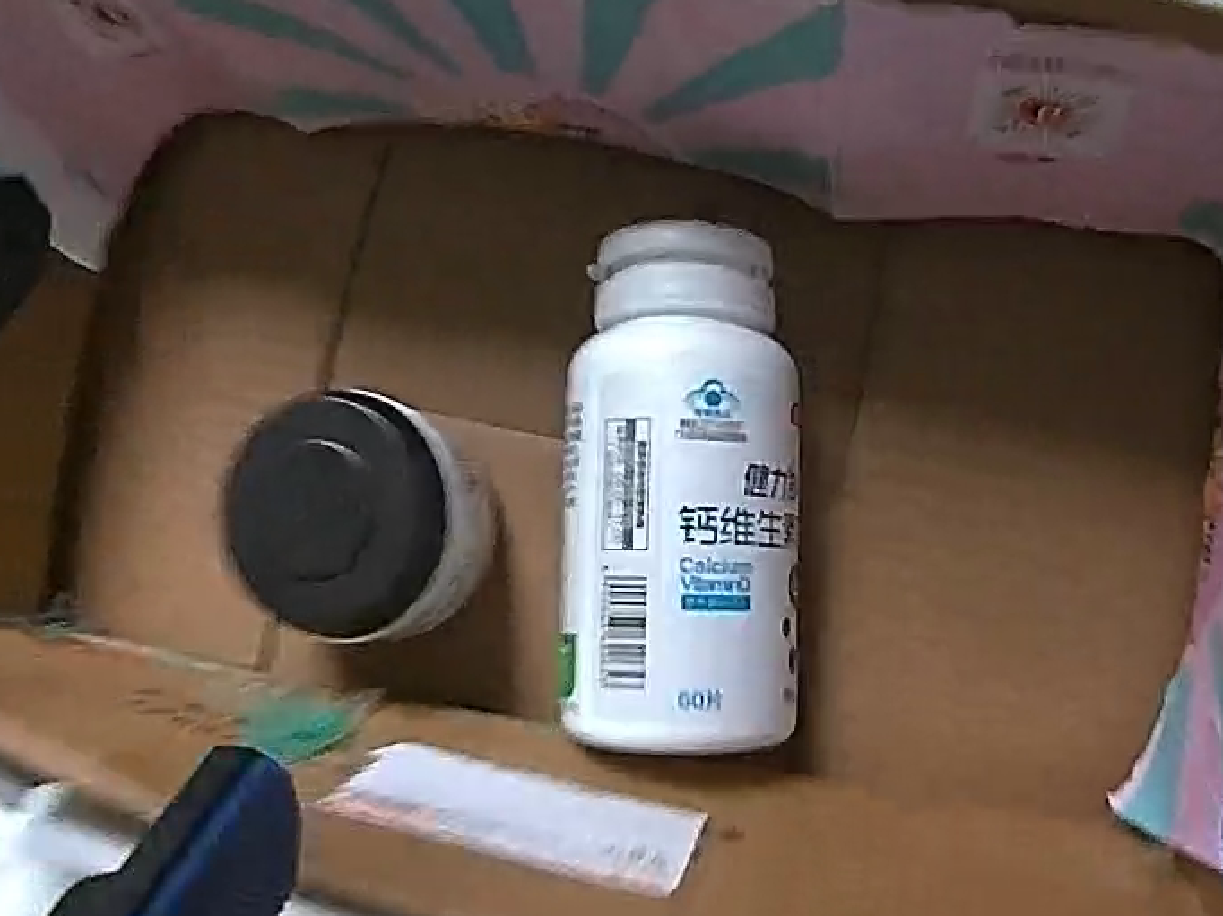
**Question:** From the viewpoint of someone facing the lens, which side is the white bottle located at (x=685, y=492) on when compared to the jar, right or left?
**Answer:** left

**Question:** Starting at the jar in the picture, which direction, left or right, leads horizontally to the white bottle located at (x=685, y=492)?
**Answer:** right

